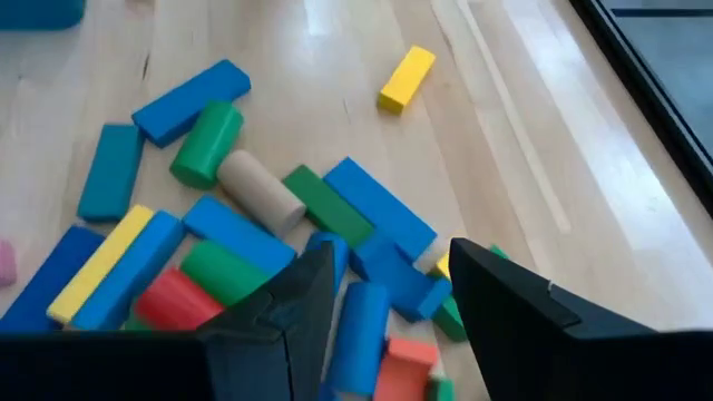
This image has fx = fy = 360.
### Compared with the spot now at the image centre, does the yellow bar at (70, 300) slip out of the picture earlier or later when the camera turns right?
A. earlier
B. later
A. earlier

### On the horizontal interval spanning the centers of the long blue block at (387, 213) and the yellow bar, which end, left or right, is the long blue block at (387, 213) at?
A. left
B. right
B. right

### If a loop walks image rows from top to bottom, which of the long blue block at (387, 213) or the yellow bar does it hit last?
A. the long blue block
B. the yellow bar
B. the yellow bar

